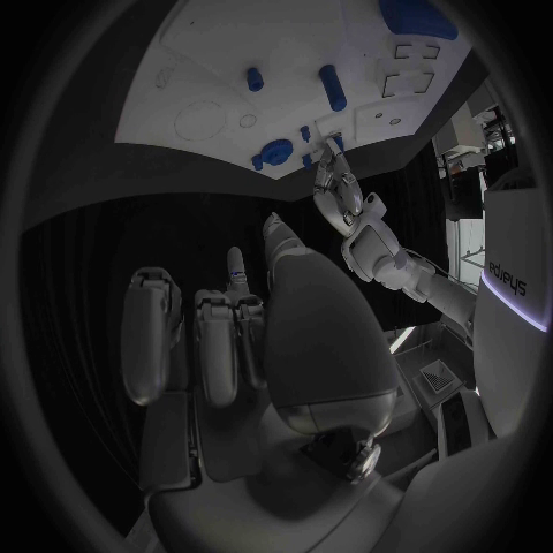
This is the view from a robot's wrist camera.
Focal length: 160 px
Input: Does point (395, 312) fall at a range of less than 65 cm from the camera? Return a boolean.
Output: False
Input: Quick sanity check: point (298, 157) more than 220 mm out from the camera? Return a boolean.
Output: True
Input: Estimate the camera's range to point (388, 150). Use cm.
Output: Around 31.7 cm.
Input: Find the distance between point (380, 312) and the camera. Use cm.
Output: Approximately 117.5 cm.
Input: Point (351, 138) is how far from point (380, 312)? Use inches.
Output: They're about 51.9 in apart.
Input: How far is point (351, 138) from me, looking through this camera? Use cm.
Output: 25.4 cm.
